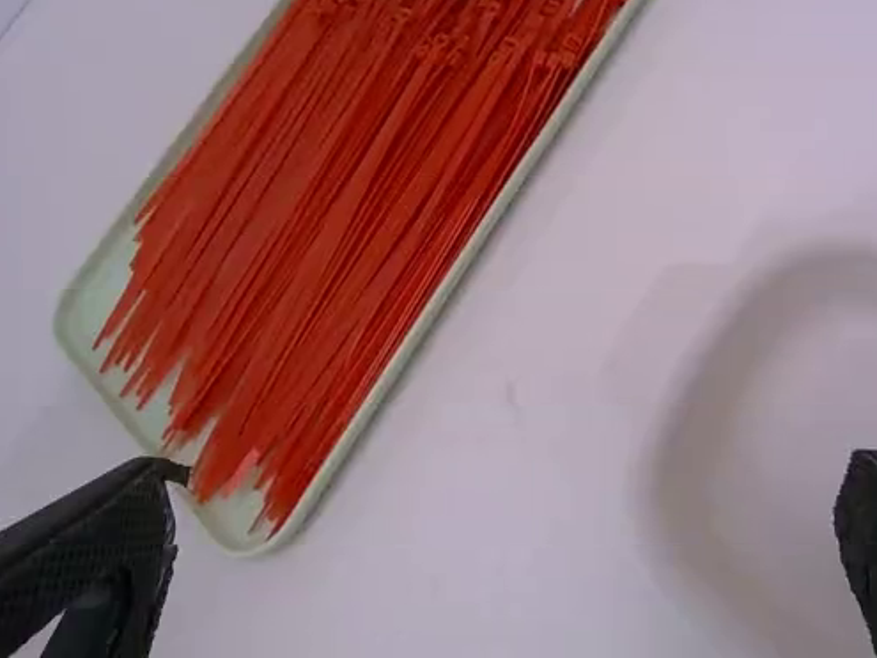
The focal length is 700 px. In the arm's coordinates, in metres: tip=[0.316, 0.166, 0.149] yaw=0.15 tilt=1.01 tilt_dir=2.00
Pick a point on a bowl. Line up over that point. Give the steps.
Bowl: at (858, 375)
Going straight down, the gripper lands at: (725, 567)
Gap right in the picture ~ 0.055 m
Gap up in the picture ~ 0.062 m
Picture right, in the arm's axes = (cos(yaw), sin(yaw)) = (cos(0.15), sin(0.15)) = (0.989, 0.149)
Picture up, in the arm's axes = (-sin(yaw), cos(yaw)) = (-0.149, 0.989)
Move = gap right * picture right + gap up * picture up = 0.055 * (0.989, 0.149) + 0.062 * (-0.149, 0.989) = (0.045, 0.070) m
Goal = tip + move = (0.316, 0.166) + (0.045, 0.070) = (0.361, 0.236) m
Distance to move = sqrt(0.045**2 + 0.070**2) = 0.083 m
Lined up to begin with (within 0.02 m)? 0.083 >= 0.02, so no
